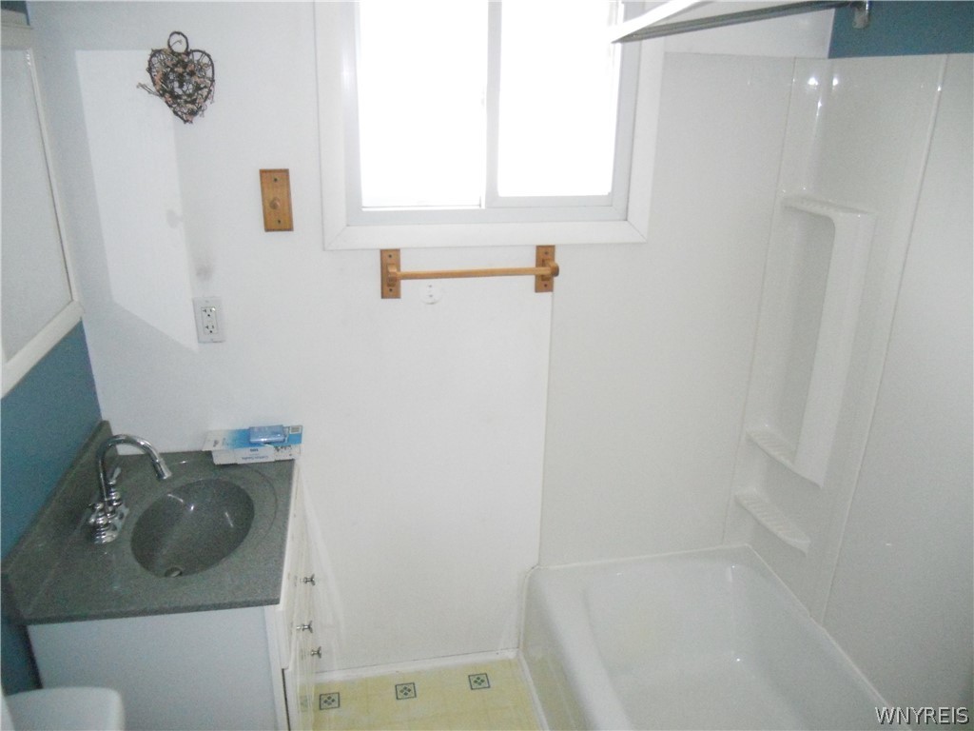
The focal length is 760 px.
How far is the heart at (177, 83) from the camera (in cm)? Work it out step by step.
Edge pixels: (149, 51), (212, 101)
True size: about 17.6 cm
Size in pixels = sqrt((212 - 149)^2 + (101 - 51)^2) = 80 px
Depth = focal length * true size / size in pixels = 760 * 17.6 / 80 = 167.2 cm
